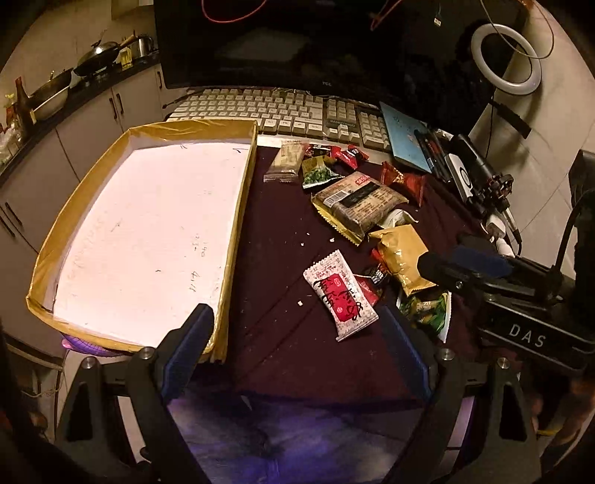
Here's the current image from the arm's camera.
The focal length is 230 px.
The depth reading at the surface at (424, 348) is 7 centimetres.
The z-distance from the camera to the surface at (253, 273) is 20 centimetres.
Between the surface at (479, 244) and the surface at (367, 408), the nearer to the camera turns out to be the surface at (367, 408).
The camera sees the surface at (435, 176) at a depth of 31 centimetres.
